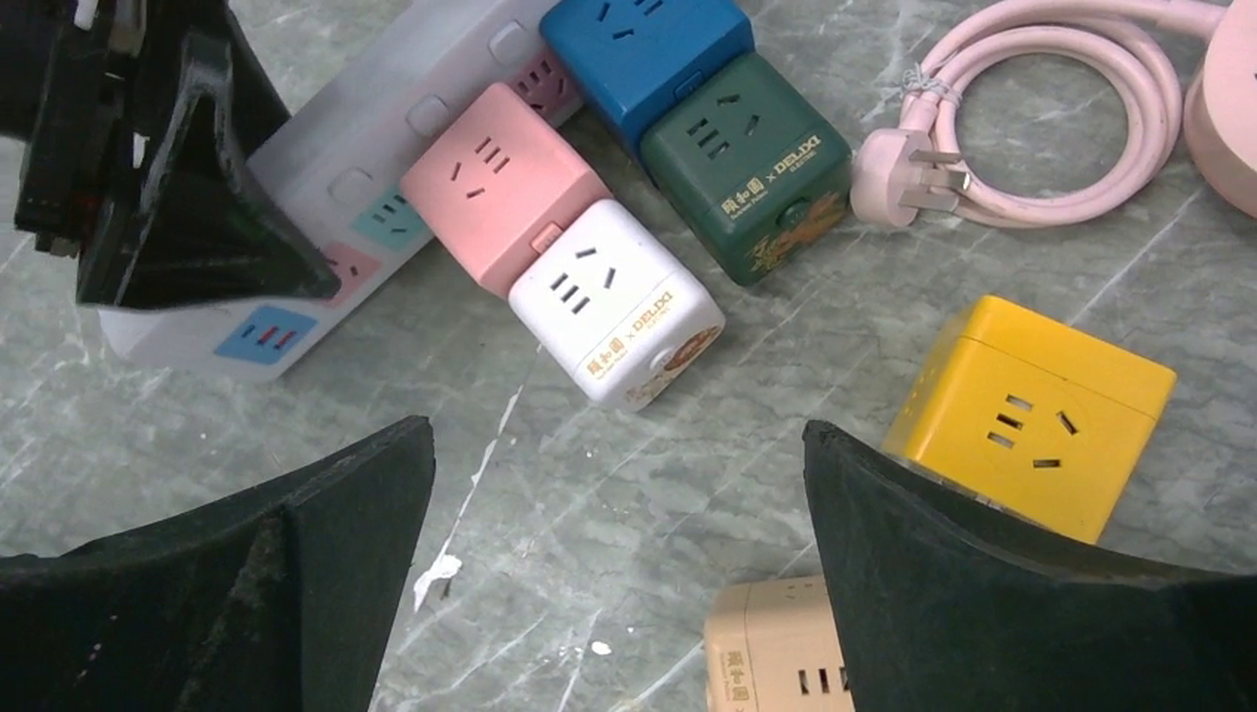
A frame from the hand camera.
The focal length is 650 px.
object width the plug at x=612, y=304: 68 mm
